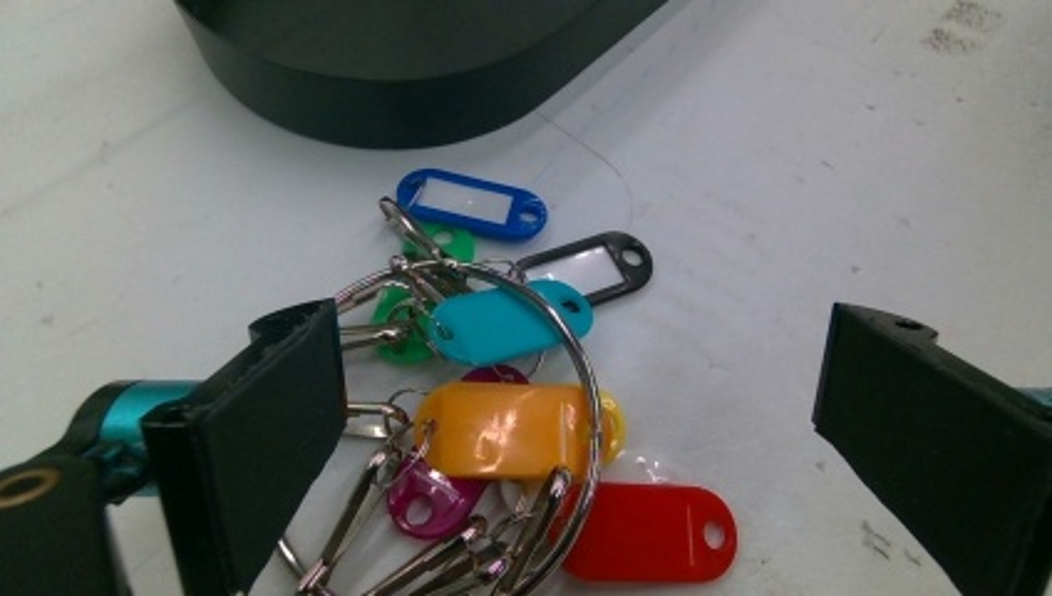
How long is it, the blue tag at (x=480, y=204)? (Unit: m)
0.049 m.

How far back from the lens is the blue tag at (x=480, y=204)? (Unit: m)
0.174 m.

